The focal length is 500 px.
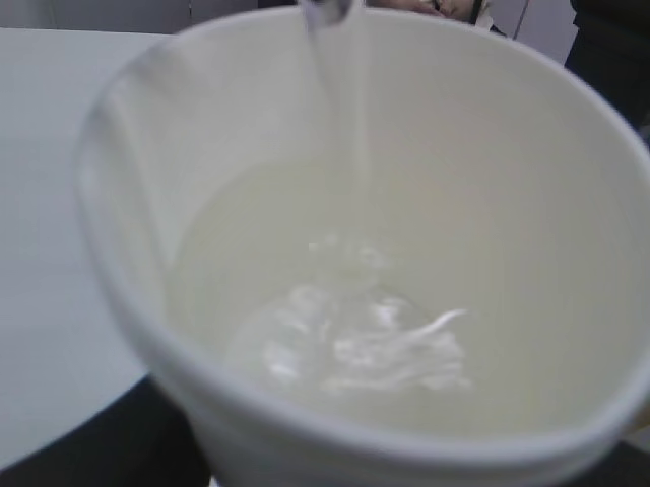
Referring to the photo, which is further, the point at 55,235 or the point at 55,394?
the point at 55,235

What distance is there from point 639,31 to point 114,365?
0.402m

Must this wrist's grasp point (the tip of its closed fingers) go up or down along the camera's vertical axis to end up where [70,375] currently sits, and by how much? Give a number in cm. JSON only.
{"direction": "down", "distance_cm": 4.3}

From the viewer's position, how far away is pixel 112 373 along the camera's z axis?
0.256 meters

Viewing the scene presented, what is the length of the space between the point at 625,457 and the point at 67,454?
7.4cm

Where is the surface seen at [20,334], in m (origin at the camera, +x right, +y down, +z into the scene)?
(-0.162, 0.057, 0.268)

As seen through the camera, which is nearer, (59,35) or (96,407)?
(96,407)

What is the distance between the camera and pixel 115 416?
0.257 feet

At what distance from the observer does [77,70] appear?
1.655ft

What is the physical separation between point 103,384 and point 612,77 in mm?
398

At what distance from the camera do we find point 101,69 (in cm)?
51.2

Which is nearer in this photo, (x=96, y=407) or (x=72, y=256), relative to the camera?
(x=96, y=407)

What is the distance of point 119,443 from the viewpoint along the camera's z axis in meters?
0.071

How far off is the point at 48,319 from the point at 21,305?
19 mm

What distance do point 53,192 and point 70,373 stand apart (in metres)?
0.159

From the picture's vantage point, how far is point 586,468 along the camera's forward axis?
6.4 centimetres

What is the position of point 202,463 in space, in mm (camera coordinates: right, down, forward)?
(-21, 41, 88)

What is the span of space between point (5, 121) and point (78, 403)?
29.1 cm

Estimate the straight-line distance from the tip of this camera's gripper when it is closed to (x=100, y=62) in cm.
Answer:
50.9

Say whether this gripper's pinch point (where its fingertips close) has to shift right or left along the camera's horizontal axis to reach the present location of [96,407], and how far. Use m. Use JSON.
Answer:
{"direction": "left", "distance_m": 0.112}

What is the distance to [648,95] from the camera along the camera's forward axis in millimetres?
380

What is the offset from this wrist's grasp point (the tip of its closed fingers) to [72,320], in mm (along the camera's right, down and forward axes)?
(-142, 20, 158)

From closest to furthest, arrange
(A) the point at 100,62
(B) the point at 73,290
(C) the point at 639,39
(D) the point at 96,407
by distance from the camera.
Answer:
1. (D) the point at 96,407
2. (B) the point at 73,290
3. (C) the point at 639,39
4. (A) the point at 100,62

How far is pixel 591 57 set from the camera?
15.03 inches

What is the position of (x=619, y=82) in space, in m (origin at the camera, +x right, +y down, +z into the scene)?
(0.220, -0.108, 0.377)

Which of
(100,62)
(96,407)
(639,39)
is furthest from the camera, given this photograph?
(100,62)

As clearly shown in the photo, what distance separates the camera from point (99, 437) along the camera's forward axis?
0.072 meters
